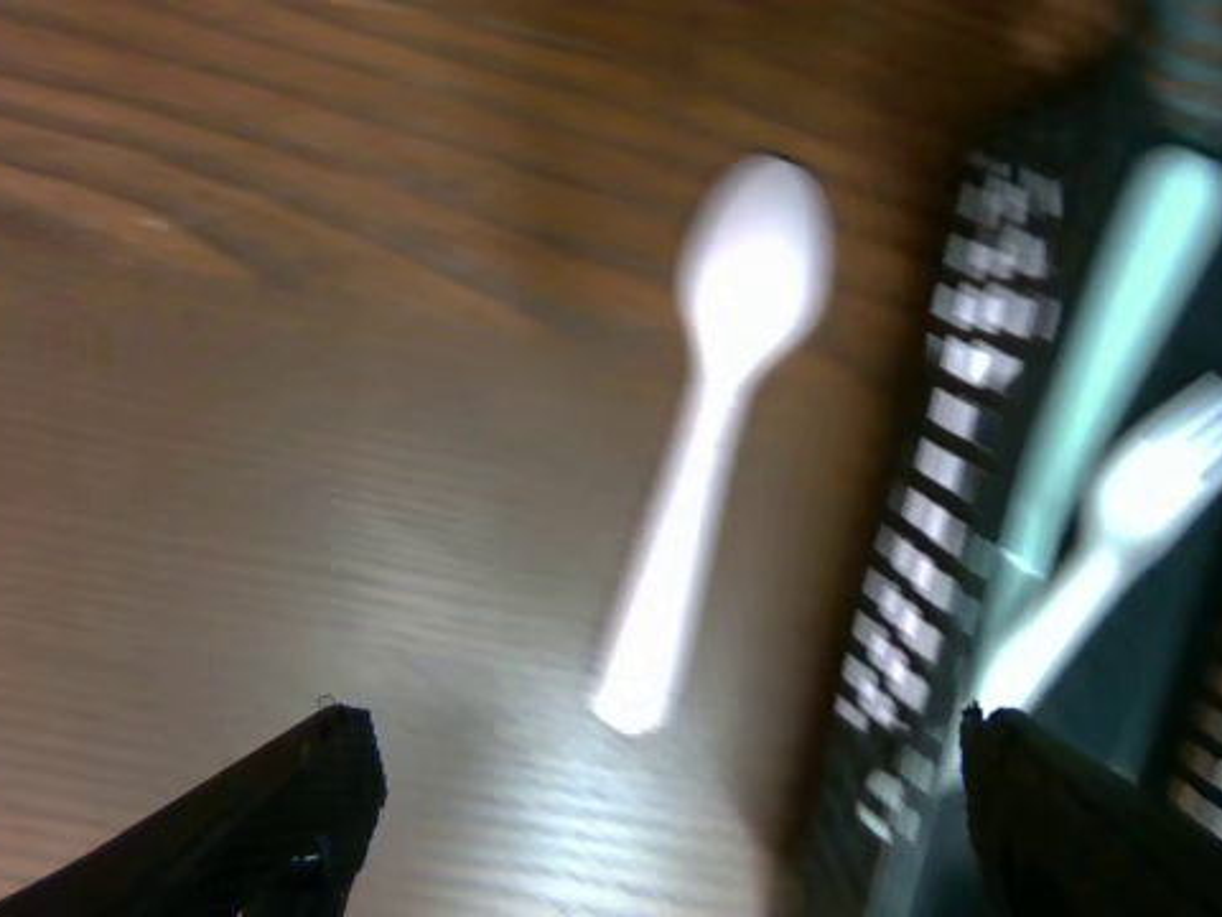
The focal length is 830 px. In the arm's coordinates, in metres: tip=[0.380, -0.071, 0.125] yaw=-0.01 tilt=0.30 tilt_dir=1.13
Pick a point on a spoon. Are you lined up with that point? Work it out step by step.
Spoon: at (754, 258)
Where the gripper would land: (595, 496)
Gap right in the picture ~ 0.041 m
Gap up in the picture ~ 0.063 m
Picture right, in the arm's axes = (cos(yaw), sin(yaw)) = (cos(-0.01), sin(-0.01)) = (1.000, -0.010)
Picture up, in the arm's axes = (-sin(yaw), cos(yaw)) = (0.010, 1.000)
Move = gap right * picture right + gap up * picture up = 0.041 * (1.000, -0.010) + 0.063 * (0.010, 1.000) = (0.042, 0.063) m
New position = tip + move = (0.380, -0.071) + (0.042, 0.063) = (0.422, -0.008) m
Distance to move = sqrt(0.042**2 + 0.063**2) = 0.076 m
Lined up (within 0.02 m)? 0.076 >= 0.02, so no
